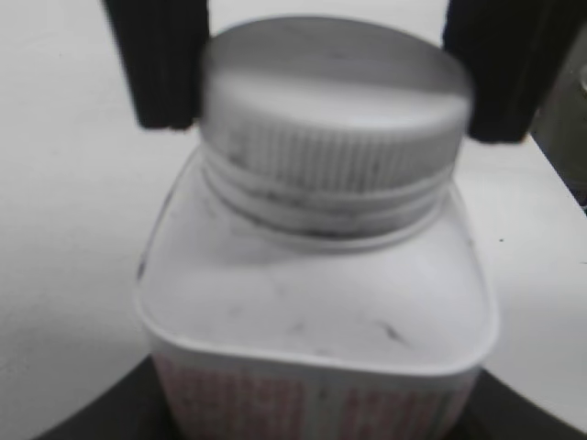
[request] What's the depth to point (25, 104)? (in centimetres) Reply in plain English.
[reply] Looking through the camera, point (25, 104) is about 21.7cm away.
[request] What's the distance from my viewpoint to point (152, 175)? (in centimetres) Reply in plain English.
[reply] Point (152, 175) is at a depth of 19.9cm.
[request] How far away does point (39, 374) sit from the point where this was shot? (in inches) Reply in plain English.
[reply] In camera coordinates, point (39, 374) has a depth of 5.0in.
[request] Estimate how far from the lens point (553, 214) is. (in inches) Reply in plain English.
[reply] From where the picture was taken, point (553, 214) is about 9.7in away.
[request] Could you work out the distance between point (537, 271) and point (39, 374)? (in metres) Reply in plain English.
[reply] The actual distance between point (537, 271) and point (39, 374) is close to 0.199m.
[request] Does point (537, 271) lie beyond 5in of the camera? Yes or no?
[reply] yes
